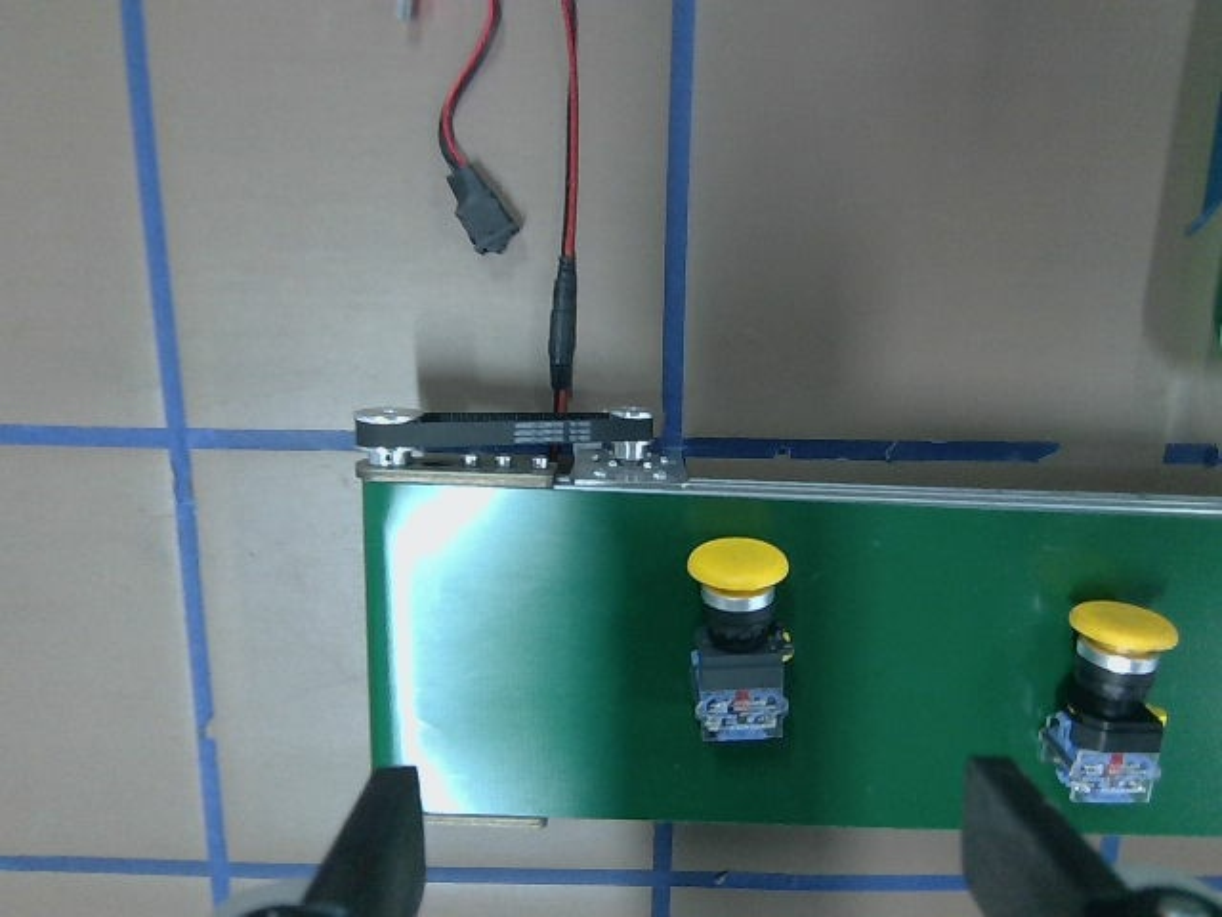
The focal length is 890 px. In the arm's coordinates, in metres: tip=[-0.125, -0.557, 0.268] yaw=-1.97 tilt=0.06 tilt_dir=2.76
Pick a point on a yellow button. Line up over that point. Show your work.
Yellow button: pixel (1121, 629)
Going straight down, the gripper lands at: (649, 517)
Gap right in the picture ≈ 0.185 m
Gap up in the picture ≈ -0.045 m
Picture right, in the arm's axes = (cos(yaw), sin(yaw)) = (cos(-1.97), sin(-1.97)) = (-0.389, -0.921)
Picture up, in the arm's axes = (-sin(yaw), cos(yaw)) = (0.921, -0.389)
Move = gap right × picture right + gap up × picture up = 0.185 × (-0.389, -0.921) + (-0.045) × (0.921, -0.389) = (-0.113, -0.153) m
Target = tip + move = (-0.125, -0.557) + (-0.113, -0.153) = (-0.238, -0.710) m
Length of the move = √((-0.113)² + (-0.153)²) = 0.190 m
Lined up before moving (within 0.02 m)? 0.190 ≥ 0.02, so no
